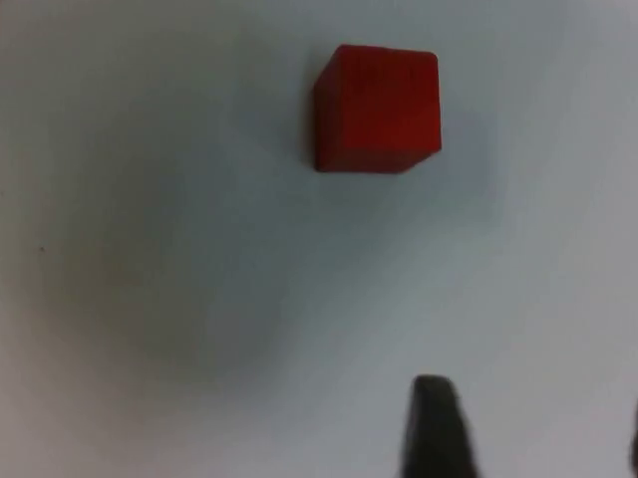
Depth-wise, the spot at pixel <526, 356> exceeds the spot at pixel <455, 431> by 256mm.
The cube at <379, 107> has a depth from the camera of 285mm.
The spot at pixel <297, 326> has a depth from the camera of 315mm.
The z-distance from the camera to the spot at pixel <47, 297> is 283mm.
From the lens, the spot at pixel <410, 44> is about 351mm away.
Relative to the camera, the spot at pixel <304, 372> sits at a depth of 313mm.
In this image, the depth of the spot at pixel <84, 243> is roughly 290mm.
